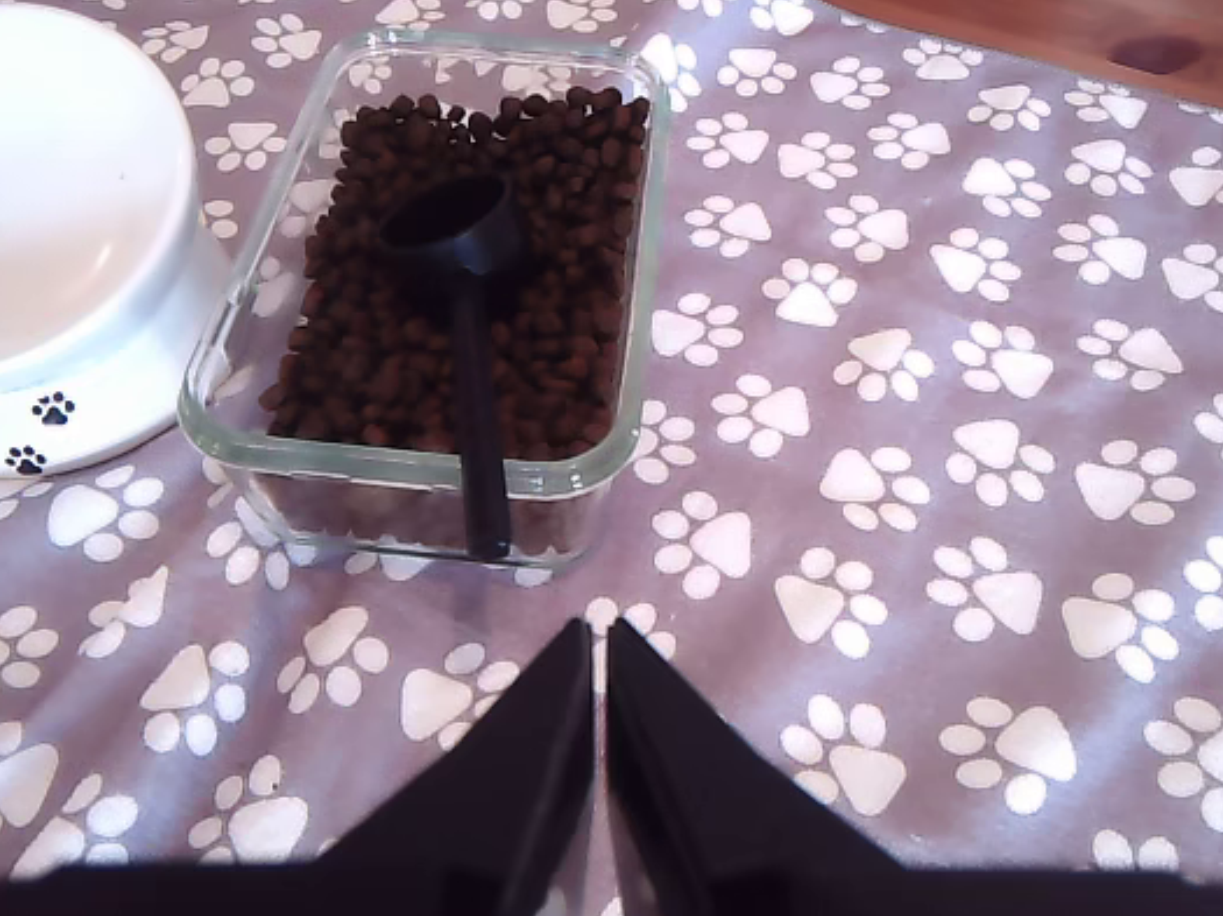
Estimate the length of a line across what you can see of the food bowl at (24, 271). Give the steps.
Real span ~ 14.8 cm
Edges: (23, 5), (23, 471)
Span in pixels = 471 - 5 = 466 px
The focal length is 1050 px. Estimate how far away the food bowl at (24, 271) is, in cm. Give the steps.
Distance from the camera = focal length * real span / span in pixels = 1050 * 14.8 / 466 = 33.3 cm
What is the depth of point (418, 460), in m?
0.257
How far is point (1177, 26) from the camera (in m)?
0.469
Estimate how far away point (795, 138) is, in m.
0.429
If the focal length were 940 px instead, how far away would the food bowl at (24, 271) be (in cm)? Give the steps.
Distance from the camera = focal length * real span / span in pixels = 940 * 14.8 / 466 = 29.9 cm
